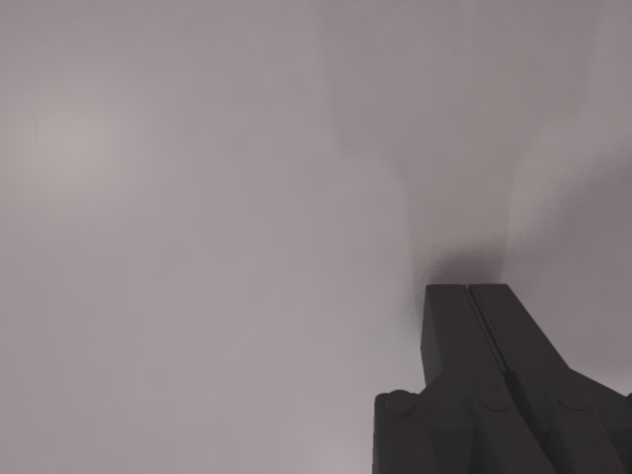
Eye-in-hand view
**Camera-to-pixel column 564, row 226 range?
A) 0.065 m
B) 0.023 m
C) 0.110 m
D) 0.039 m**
C

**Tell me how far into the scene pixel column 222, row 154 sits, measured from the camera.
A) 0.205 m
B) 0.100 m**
B

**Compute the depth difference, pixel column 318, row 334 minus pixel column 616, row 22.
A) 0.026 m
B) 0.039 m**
A

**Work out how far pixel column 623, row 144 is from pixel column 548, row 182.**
0.018 m.

